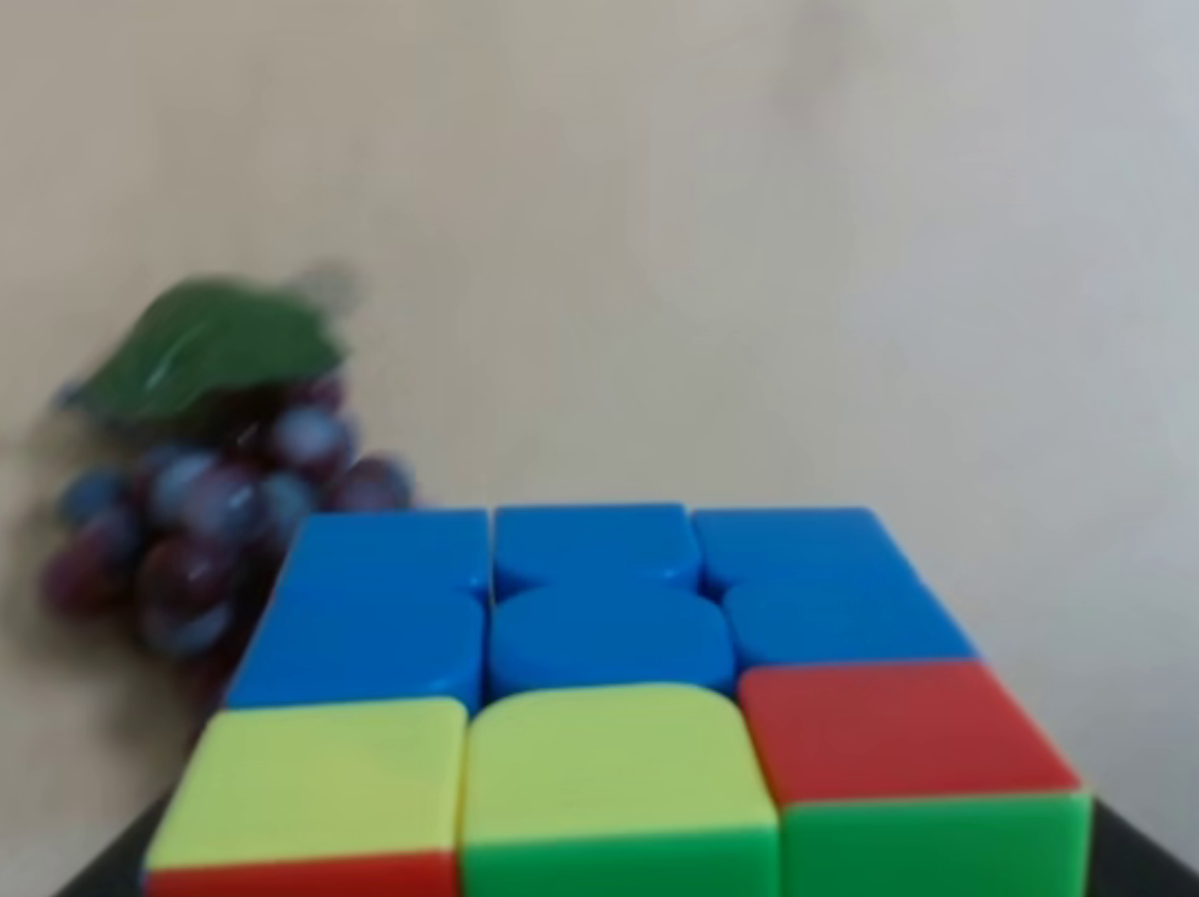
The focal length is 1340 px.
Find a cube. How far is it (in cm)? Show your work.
Position in the image: (623, 856)
Edge pixels: (463, 864), (777, 864)
Apparent size = 777 - 463 = 314 px
True size ≈ 1.7 cm
Depth = focal length · true size / apparent size = 1340 · 1.7 / 314 = 7.3 cm
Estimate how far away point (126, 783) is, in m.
0.328
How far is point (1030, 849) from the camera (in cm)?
7.5
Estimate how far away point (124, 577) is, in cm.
31.6
